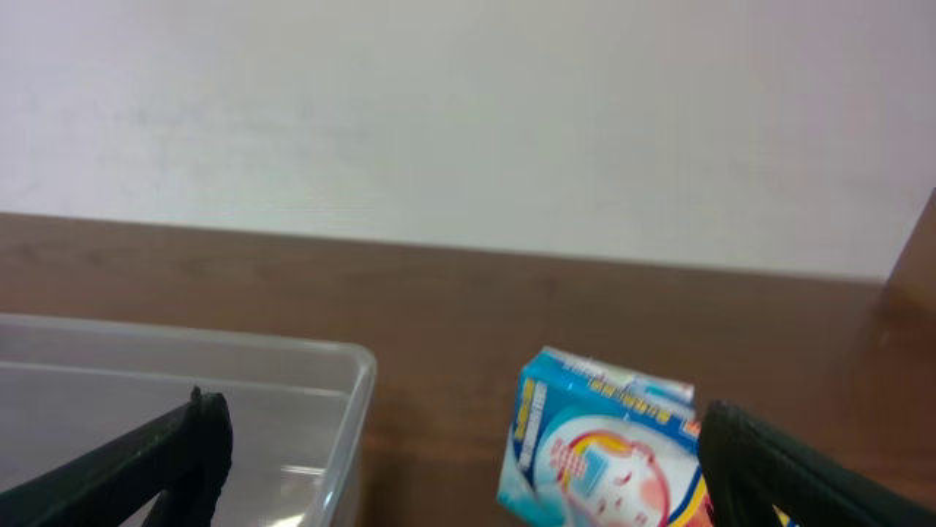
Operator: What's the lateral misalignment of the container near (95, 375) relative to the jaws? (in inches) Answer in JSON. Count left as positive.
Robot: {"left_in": 9}
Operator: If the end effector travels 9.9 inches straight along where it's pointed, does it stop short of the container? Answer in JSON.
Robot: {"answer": false}
